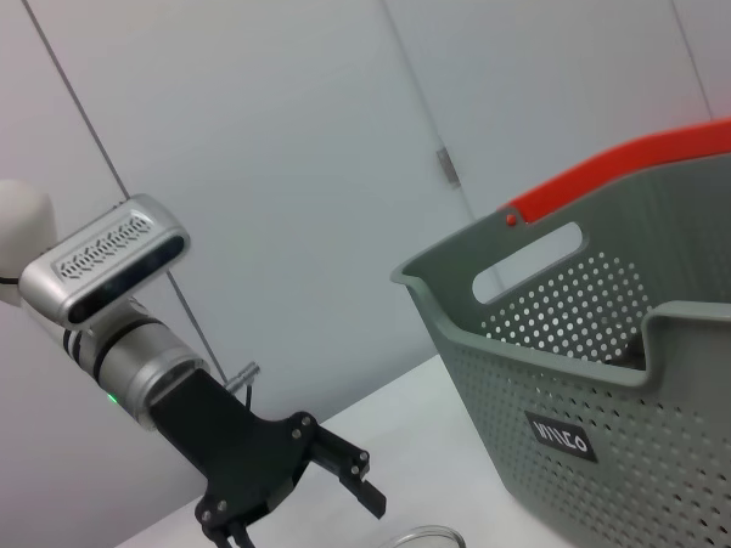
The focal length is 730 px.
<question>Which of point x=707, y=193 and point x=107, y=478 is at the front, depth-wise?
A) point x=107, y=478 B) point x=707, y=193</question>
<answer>B</answer>
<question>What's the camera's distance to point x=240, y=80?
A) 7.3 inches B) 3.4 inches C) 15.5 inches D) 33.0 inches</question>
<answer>D</answer>
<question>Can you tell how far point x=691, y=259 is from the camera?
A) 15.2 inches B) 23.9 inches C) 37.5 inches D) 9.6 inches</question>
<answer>B</answer>
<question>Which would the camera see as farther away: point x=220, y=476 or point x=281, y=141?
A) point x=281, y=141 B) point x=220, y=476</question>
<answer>A</answer>
